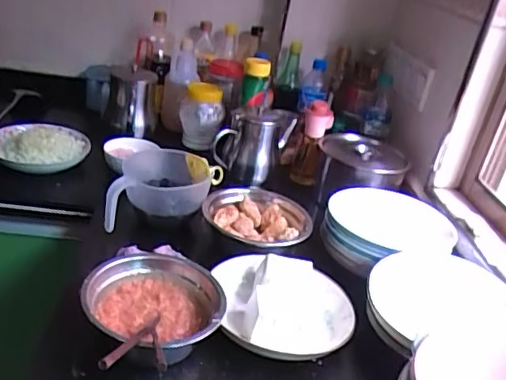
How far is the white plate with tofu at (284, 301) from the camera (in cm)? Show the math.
Opposite edges: (221, 321), (355, 321)
Real span ≈ 17.9 cm
Span in pixels = 355 − 221 = 134 px
Focal length ≈ 530 px
Distance from the camera = focal length × real span ÷ span in pixels = 530 × 17.9 ÷ 134 = 70.8 cm
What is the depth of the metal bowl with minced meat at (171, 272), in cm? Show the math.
Opposite edges: (81, 285), (225, 311)
Real span ≈ 18.0 cm
Span in pixels = √((225 − 81)² + (311 − 285)²) = 146 px
Distance from the camera = focal length × real span ÷ span in pixels = 530 × 18.0 ÷ 146 = 65.3 cm
